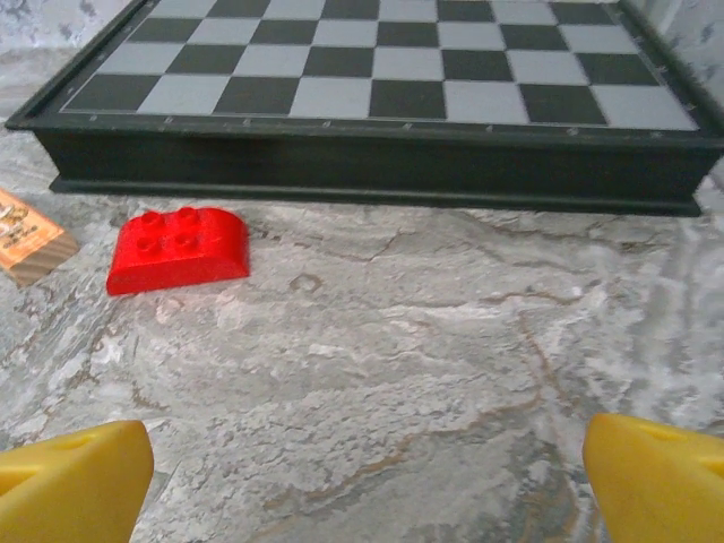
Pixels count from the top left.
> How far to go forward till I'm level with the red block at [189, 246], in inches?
~4.4 in.
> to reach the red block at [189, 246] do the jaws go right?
No.
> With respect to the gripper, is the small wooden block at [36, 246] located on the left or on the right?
Left.
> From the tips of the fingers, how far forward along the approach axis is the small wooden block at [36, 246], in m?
~0.119 m.
